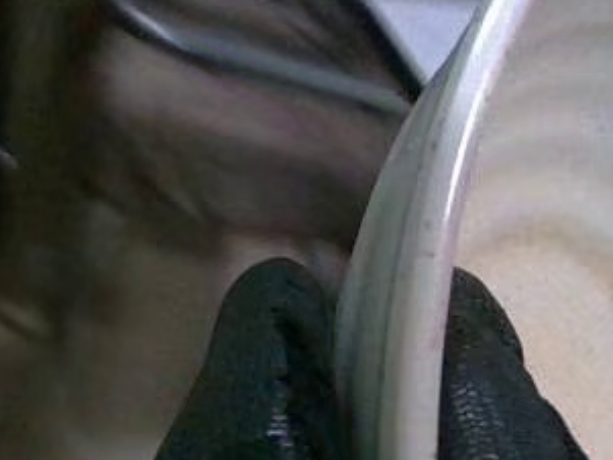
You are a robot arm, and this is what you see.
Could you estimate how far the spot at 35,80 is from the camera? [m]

0.818

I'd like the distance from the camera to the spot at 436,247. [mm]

65

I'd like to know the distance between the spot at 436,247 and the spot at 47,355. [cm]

95.8

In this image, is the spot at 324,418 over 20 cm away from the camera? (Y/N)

N

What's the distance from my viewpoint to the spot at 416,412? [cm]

6.3

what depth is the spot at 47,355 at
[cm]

95.8

